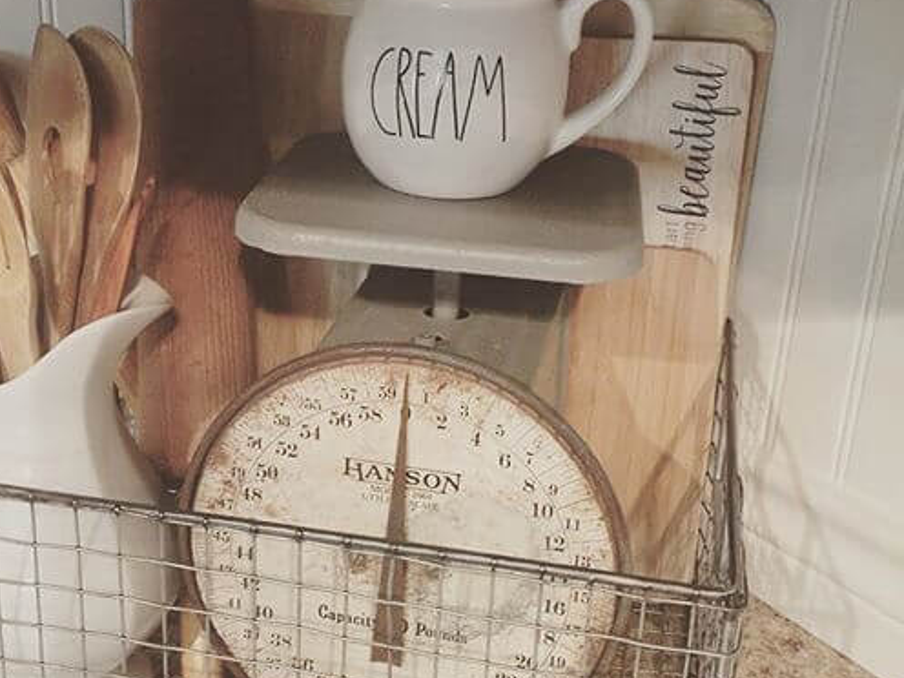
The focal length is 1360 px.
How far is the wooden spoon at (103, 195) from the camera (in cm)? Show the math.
Edges: (103, 28), (107, 314)
True size across the view ≈ 15.1 cm
Size in pixels = √((107 - 103)² + (314 - 28)²) = 286 px
Distance from the camera = focal length · true size / size in pixels = 1360 · 15.1 / 286 = 71.8 cm
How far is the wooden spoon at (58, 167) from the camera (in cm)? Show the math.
Edges: (58, 29), (56, 343)
True size across the view ≈ 16.6 cm
Size in pixels = √((58 - 56)² + (343 - 29)²) = 314 px
Distance from the camera = focal length · true size / size in pixels = 1360 · 16.6 / 314 = 71.9 cm
